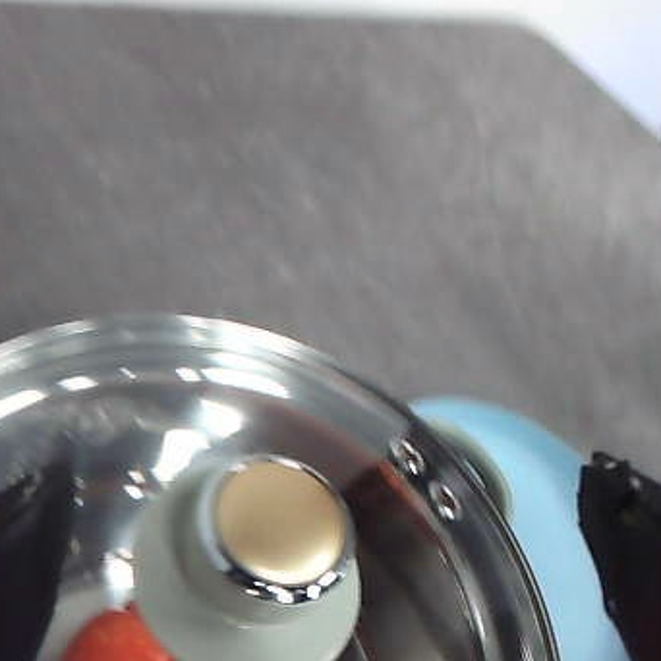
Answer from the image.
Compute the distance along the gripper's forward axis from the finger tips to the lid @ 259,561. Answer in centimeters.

Looking down the gripper's axis, the fingertips are behind the lid @ 259,561 by 9 cm.

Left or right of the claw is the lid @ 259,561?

The lid @ 259,561 is positioned to the gripper's left.

